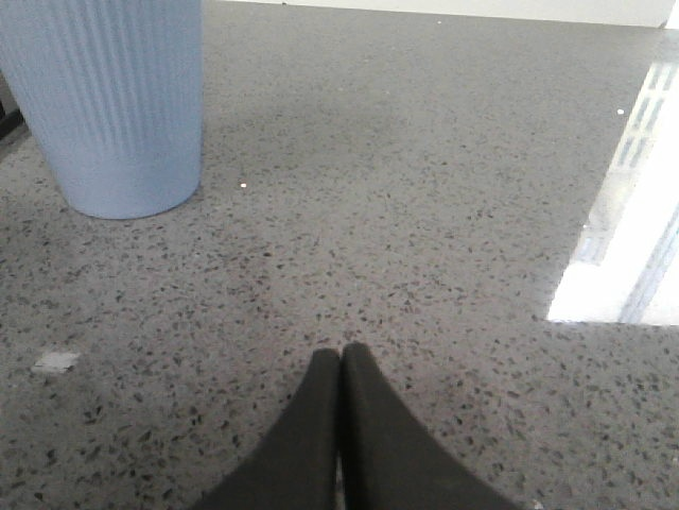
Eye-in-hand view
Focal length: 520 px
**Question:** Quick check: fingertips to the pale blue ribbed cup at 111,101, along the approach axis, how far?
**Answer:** The pale blue ribbed cup at 111,101 is 0.084 meters ahead.

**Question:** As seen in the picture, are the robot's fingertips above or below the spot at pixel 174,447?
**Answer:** In the picture, the robot's fingertips are above the spot at pixel 174,447.

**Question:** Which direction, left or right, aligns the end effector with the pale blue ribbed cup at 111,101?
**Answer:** Pretty sure it's left.

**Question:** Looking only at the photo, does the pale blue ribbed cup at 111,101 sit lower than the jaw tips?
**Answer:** No.

